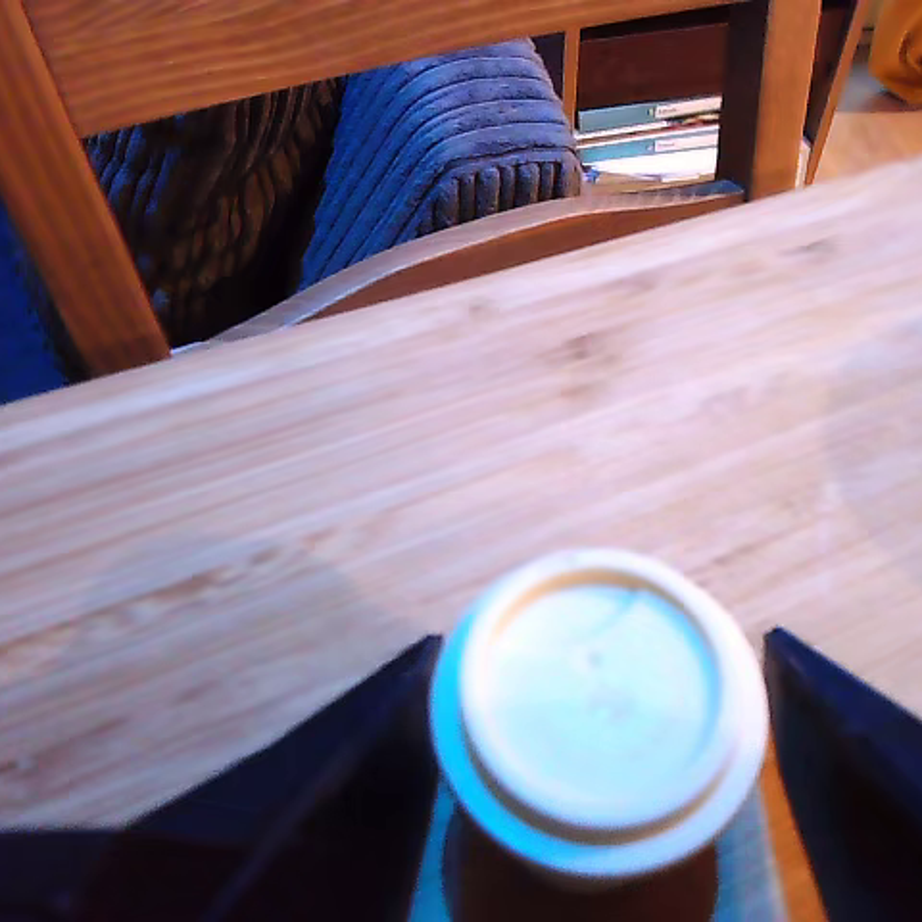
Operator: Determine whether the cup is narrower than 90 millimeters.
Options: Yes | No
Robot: Yes
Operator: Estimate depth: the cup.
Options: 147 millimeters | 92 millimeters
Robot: 92 millimeters
